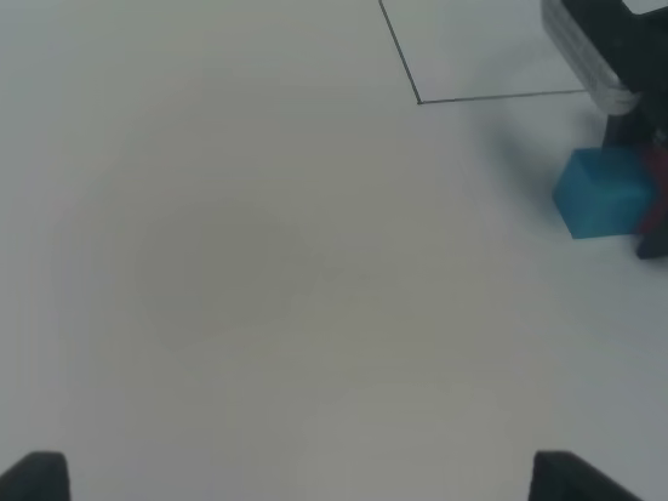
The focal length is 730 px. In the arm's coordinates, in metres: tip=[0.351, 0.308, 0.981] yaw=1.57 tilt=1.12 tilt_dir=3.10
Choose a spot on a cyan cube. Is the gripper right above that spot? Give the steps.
Cyan cube: at (601, 195)
Spot straight below the gripper: below the picture
Error right in the picture ≈ 0.197 m
Error up in the picture ≈ 0.269 m
Picture right, in the arm's axes = (cos(yaw), sin(yaw)) = (cos(1.57), sin(1.57)) = (0.001, 1.000)
Picture up, in the arm's axes = (-sin(yaw), cos(yaw)) = (-1.000, 0.001)
Move = error right × picture right + error up × picture up = 0.197 × (0.001, 1.000) + 0.269 × (-1.000, 0.001) = (-0.269, 0.197) m
Target = tip + move = (0.351, 0.308) + (-0.269, 0.197) = (0.082, 0.505) m
Length of the move = √((-0.269)² + 0.197²) = 0.333 m
Lined up (within 0.02 m)? 0.333 ≥ 0.02, so no
